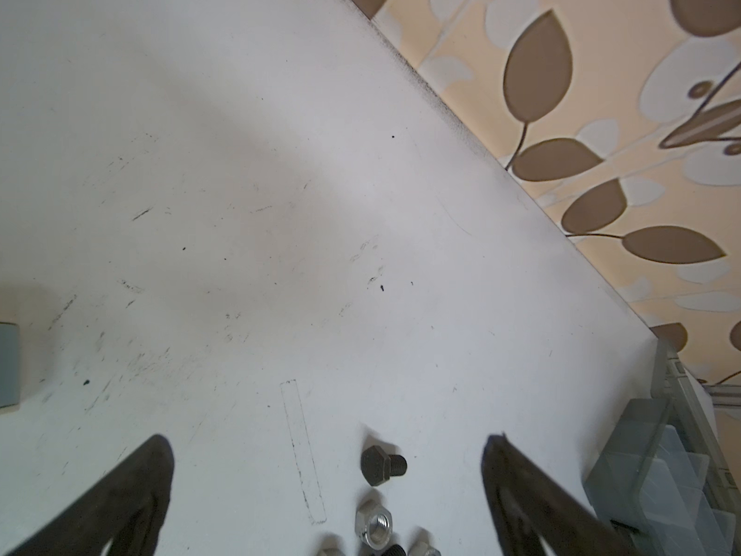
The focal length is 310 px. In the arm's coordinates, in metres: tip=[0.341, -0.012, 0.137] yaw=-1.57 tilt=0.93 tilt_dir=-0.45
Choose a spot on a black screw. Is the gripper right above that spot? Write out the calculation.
Black screw: pixel (381, 464)
Going straight down, the gripper lands at: (226, 424)
Error right in the picture ≈ 0.106 m
Error up in the picture ≈ -0.029 m
Picture right, in the arm's axes = (cos(yaw), sin(yaw)) = (cos(-1.57), sin(-1.57)) = (0.001, -1.000)
Picture up, in the arm's axes = (-sin(yaw), cos(yaw)) = (1.000, 0.001)
Move = error right × picture right + error up × picture up = 0.106 × (0.001, -1.000) + (-0.029) × (1.000, 0.001) = (-0.029, -0.106) m
Goal = tip + move = (0.341, -0.012) + (-0.029, -0.106) = (0.312, -0.118) m
Length of the move = √((-0.029)² + (-0.106)²) = 0.110 m
Lined up (within 0.02 m)? 0.110 ≥ 0.02, so no
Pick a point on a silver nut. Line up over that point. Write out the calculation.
Silver nut: pixel (374, 522)
Going straight down, the gripper lands at: (226, 424)
Error right in the picture ≈ 0.105 m
Error up in the picture ≈ -0.064 m
Picture right, in the arm's axes = (cos(yaw), sin(yaw)) = (cos(-1.57), sin(-1.57)) = (0.001, -1.000)
Picture up, in the arm's axes = (-sin(yaw), cos(yaw)) = (1.000, 0.001)
Move = error right × picture right + error up × picture up = 0.105 × (0.001, -1.000) + (-0.064) × (1.000, 0.001) = (-0.064, -0.105) m
Goal = tip + move = (0.341, -0.012) + (-0.064, -0.105) = (0.277, -0.117) m
Length of the move = √((-0.064)² + (-0.105)²) = 0.123 m
Already lined up (within 0.02 m)? 0.123 ≥ 0.02, so no
